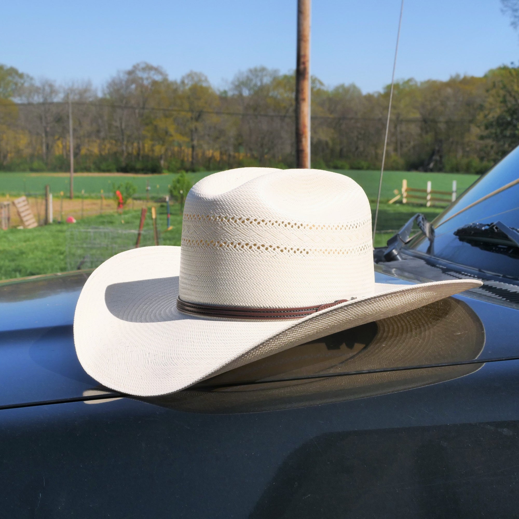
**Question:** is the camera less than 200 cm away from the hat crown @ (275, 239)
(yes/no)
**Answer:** Yes

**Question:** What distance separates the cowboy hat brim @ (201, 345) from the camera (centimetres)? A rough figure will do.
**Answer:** 69 cm

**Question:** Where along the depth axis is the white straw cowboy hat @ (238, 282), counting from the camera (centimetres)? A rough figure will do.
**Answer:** 72 cm

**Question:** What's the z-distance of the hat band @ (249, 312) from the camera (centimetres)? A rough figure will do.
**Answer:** 72 cm

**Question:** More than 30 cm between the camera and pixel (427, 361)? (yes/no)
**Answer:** Yes

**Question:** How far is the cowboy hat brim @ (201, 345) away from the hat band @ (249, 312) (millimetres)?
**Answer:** 58 mm

